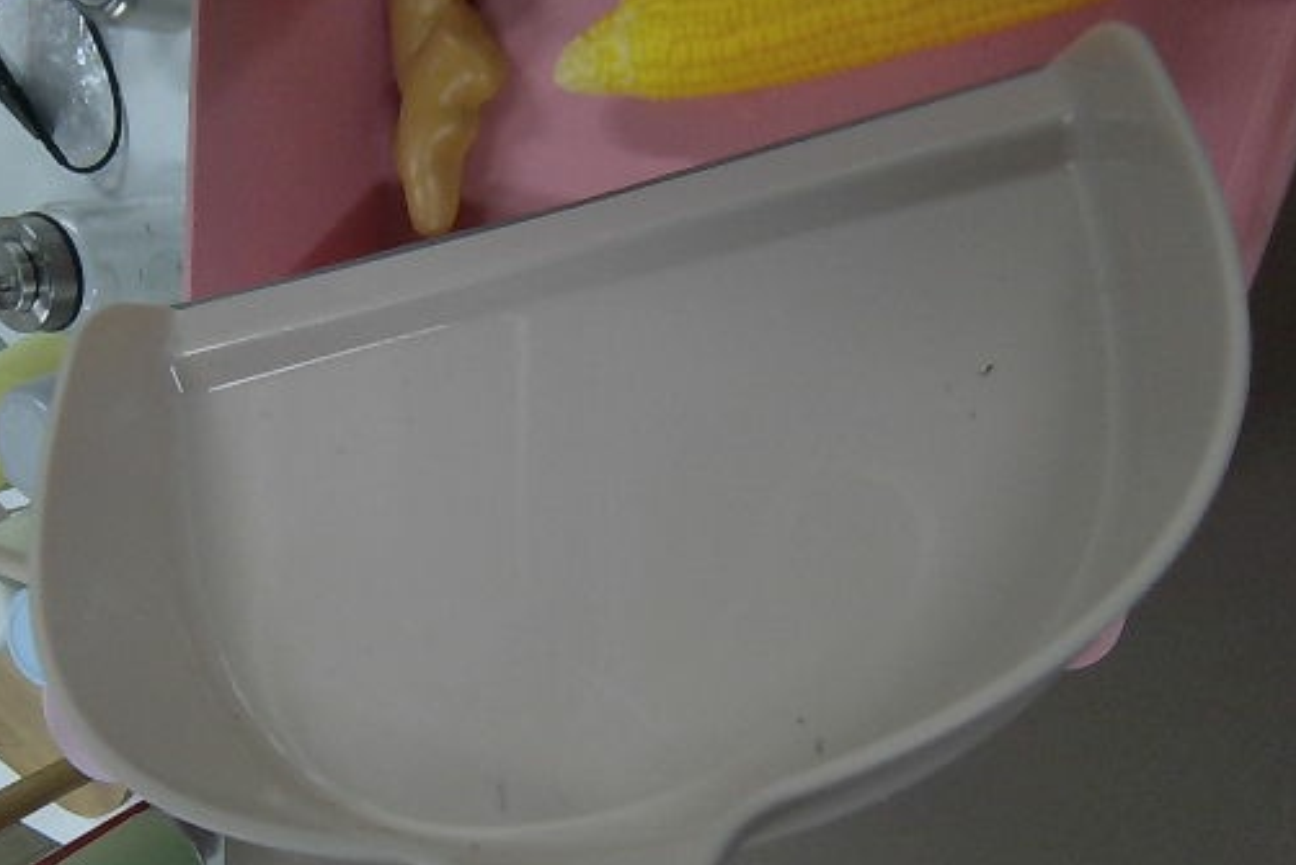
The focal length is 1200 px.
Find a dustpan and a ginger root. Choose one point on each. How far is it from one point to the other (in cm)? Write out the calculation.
Dustpan: at (558, 556), depth ≈ 23.8 cm
Ginger root: at (445, 52), depth ≈ 43.8 cm
Offset in the image plane ≈ 18.8 cm
Depth offset = 43.8 - 23.8 = 20.0 cm
Straight-line distance = √(offset in the image plane² + depth offset²) = √(18.8² + 20.0²) = 27.4 cm
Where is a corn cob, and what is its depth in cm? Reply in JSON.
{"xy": [747, 14], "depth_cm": 36.9}
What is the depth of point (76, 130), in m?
0.70
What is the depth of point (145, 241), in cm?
56.2
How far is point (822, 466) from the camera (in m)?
0.23
